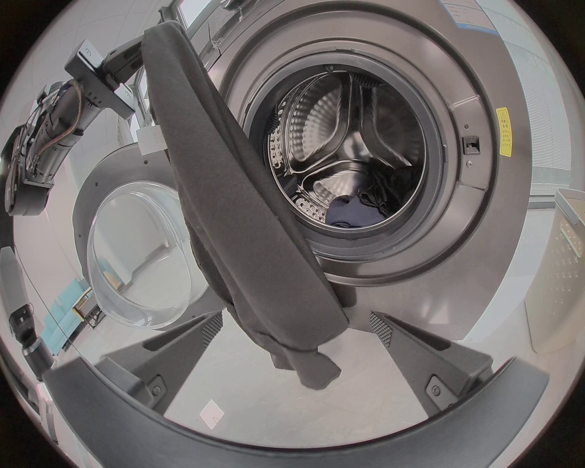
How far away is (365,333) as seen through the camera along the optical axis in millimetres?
399

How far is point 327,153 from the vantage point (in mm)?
465

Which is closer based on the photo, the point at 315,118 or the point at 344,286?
the point at 344,286

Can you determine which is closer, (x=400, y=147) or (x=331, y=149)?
(x=400, y=147)

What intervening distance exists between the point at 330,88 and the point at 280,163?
0.969 ft

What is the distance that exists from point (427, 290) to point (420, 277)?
0.126ft

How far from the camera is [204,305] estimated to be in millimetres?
335

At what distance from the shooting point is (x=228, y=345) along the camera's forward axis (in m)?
0.52

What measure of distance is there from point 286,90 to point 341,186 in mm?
364

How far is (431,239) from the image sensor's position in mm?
180

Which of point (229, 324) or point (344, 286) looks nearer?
point (344, 286)

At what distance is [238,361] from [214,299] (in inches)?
12.18

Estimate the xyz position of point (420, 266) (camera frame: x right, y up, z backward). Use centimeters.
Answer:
(20.3, -5.3, -20.9)

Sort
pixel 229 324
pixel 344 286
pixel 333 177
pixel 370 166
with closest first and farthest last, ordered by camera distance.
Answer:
pixel 344 286, pixel 370 166, pixel 333 177, pixel 229 324

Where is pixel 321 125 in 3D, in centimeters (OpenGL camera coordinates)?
(8.7, 32.8, -42.5)

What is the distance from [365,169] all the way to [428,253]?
320 millimetres

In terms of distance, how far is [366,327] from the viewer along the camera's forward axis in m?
0.39

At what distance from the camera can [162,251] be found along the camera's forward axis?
0.898ft

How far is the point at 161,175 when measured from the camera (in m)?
0.23

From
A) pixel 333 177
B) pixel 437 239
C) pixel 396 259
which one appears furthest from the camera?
pixel 333 177

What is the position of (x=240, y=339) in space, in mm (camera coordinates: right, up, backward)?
(-205, -414, -526)

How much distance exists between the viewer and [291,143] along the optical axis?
0.51 m

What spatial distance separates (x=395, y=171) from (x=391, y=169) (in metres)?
0.02
